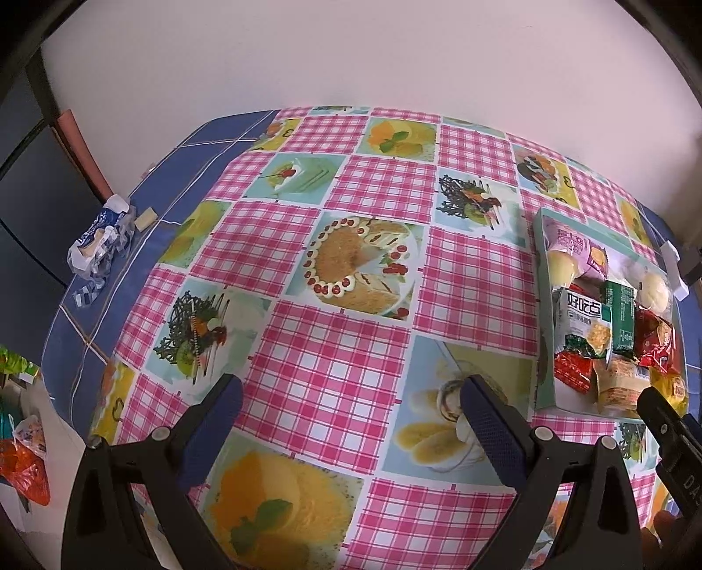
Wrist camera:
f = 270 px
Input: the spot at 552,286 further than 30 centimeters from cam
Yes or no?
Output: no
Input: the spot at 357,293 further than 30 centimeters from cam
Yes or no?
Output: no
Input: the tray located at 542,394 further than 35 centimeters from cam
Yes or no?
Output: no
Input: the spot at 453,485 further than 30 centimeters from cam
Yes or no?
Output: no
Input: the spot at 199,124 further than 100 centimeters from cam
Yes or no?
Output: no
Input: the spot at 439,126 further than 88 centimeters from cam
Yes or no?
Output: no
